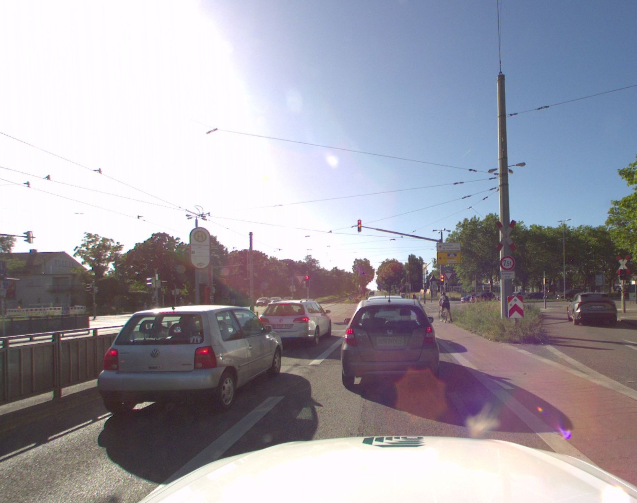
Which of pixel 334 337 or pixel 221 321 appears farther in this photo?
pixel 334 337

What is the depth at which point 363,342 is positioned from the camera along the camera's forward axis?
5882 mm

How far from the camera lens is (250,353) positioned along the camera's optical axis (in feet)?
19.7

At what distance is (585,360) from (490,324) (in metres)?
5.90

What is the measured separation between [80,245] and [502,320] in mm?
75688

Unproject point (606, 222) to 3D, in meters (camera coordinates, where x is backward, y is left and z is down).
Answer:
(-42.99, -37.46, -4.00)

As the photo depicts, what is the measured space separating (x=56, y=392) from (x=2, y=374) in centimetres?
92

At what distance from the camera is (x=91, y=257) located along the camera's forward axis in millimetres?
73531

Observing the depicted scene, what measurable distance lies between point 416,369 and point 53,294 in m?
83.0

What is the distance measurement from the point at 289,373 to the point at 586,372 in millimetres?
5943

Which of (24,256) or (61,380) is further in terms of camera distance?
(24,256)

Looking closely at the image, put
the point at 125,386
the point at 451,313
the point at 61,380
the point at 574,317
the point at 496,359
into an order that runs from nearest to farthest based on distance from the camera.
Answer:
the point at 125,386 → the point at 61,380 → the point at 496,359 → the point at 574,317 → the point at 451,313

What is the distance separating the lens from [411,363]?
18.4 ft

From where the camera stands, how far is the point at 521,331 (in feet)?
36.4

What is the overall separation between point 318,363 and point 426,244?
22.7m

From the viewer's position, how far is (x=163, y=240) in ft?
239

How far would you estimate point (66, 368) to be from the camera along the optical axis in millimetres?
6503

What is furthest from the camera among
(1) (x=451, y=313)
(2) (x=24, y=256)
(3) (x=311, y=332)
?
(2) (x=24, y=256)

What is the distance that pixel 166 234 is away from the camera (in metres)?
73.4

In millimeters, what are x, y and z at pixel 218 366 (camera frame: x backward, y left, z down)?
(-5119, 1271, 1512)

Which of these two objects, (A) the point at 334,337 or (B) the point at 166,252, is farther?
(B) the point at 166,252

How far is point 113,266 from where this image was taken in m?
65.4

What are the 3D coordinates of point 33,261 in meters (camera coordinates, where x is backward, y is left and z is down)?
(-89.82, 57.31, 2.82)
